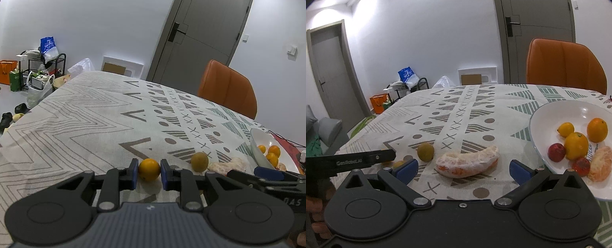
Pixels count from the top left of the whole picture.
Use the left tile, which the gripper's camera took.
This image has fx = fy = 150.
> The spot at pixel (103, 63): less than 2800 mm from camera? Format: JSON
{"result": true}
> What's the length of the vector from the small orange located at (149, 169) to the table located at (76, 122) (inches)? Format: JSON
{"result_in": 5.1}
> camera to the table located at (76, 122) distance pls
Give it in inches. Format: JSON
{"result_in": 7.6}
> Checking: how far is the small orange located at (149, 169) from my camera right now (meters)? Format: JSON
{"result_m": 0.135}
